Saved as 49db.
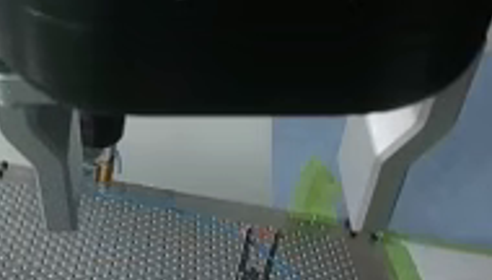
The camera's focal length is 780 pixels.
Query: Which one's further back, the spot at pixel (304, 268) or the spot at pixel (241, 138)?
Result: The spot at pixel (241, 138).
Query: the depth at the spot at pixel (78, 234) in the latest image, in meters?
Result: Close to 0.952 m.
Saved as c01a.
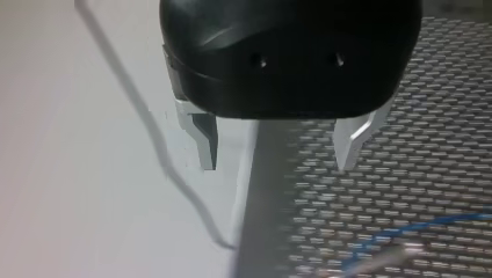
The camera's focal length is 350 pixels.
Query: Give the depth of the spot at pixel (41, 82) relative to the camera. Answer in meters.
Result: Looks like 0.441 m.
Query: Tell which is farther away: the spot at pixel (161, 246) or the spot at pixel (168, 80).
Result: The spot at pixel (168, 80) is the farther one.
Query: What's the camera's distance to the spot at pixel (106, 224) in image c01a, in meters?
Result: Estimated at 0.368 m.
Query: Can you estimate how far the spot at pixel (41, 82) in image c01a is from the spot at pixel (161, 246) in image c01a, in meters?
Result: I'd say 0.263 m.
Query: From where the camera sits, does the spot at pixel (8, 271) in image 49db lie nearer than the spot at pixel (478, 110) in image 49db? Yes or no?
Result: yes
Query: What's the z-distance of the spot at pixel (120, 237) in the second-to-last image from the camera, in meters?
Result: The depth is 0.966 m.
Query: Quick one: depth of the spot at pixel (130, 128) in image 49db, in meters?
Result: I'd say 1.549 m.
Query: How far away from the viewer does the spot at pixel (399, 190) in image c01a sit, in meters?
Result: The camera is 0.399 m from the spot at pixel (399, 190) in image c01a.
